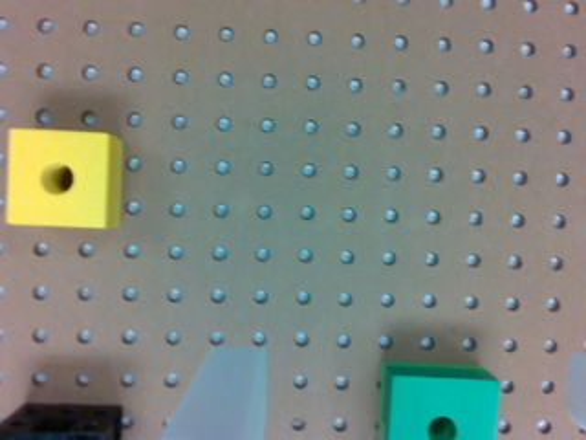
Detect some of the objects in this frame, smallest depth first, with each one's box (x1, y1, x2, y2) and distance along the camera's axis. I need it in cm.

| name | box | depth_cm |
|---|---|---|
| black block | [0, 403, 123, 440] | 30.7 |
| green block | [379, 361, 500, 440] | 30.8 |
| yellow block | [7, 128, 123, 227] | 31.0 |

